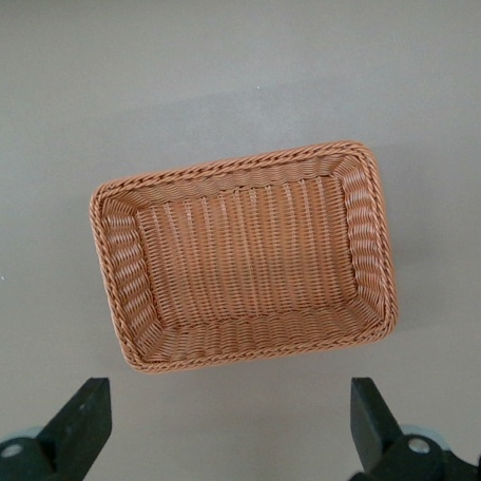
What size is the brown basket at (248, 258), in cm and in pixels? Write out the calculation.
True span ≈ 34.0 cm
Opposite edges: (104, 282), (387, 236)
Span in the image = √((387 − 104)² + (282 − 236)²) = 287 px
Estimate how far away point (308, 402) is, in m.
0.573
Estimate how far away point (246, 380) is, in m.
0.571
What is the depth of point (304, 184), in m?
0.526
